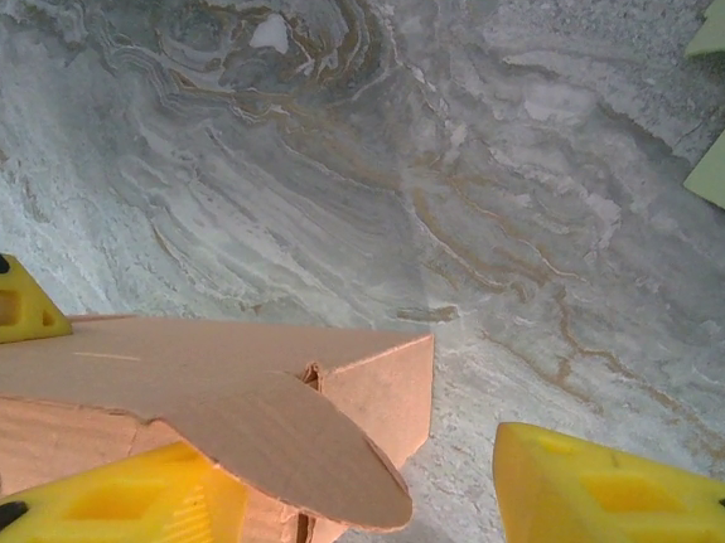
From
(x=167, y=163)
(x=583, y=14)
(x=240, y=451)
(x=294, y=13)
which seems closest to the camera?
(x=240, y=451)

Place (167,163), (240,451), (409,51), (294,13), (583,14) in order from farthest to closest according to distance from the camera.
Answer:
(167,163) > (294,13) > (409,51) > (583,14) > (240,451)

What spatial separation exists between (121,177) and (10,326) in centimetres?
13.1

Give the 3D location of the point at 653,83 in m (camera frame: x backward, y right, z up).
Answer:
(-0.168, 0.102, 0.066)

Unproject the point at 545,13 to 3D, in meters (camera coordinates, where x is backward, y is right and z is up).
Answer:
(-0.183, 0.069, 0.098)

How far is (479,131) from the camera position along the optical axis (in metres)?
0.190

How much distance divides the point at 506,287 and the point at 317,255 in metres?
0.079

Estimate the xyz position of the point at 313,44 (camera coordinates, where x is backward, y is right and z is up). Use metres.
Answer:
(-0.219, -0.022, 0.102)

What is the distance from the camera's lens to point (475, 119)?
19.0 cm

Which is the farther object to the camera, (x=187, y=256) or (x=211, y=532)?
(x=187, y=256)

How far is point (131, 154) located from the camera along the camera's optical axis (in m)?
0.254

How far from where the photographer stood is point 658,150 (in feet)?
0.546

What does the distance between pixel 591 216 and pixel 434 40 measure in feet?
0.310

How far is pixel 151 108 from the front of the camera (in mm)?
251

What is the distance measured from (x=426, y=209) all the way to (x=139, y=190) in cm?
15.1

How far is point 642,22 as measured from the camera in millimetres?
171

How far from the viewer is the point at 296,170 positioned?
218 millimetres

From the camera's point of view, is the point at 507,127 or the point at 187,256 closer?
the point at 507,127

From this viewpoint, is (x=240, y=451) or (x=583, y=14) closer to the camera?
(x=240, y=451)

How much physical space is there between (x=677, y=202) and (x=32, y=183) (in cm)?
31.9

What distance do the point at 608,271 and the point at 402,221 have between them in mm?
78

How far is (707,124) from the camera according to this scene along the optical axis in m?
0.162

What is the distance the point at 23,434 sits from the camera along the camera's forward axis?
9.5 centimetres
